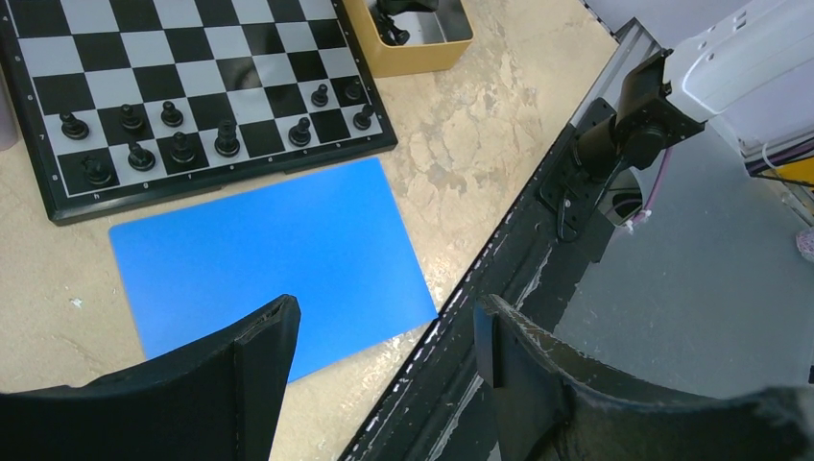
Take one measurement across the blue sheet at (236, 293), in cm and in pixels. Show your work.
Physical span ≈ 22.4 cm
Opposite edges: (135, 321), (410, 247)
Apparent span = √((410 − 135)² + (321 − 247)²) = 285 px
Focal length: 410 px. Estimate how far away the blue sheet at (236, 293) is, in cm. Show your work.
Distance = focal length × physical span / apparent span = 410 × 22.4 / 285 = 32.2 cm
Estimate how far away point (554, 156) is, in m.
0.504
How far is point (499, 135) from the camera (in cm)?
48.2
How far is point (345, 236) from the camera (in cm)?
36.8
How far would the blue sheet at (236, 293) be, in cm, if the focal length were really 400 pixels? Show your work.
Distance = focal length × physical span / apparent span = 400 × 22.4 / 285 = 31.4 cm
